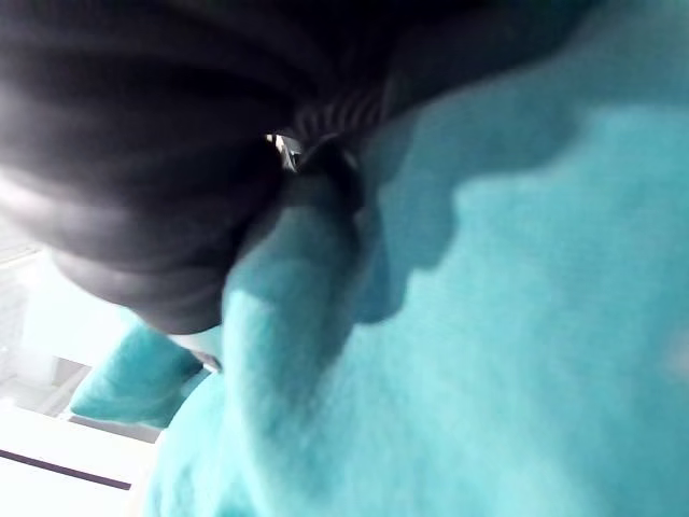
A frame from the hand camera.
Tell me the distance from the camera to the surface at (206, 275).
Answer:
2.8 inches.
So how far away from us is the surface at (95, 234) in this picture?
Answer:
2.3 inches.
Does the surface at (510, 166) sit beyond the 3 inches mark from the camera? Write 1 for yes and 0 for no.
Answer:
0
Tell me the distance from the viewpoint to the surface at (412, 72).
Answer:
2.6 inches.
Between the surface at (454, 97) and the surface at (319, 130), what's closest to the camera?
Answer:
The surface at (454, 97).
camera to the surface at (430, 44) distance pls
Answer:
2.4 inches.
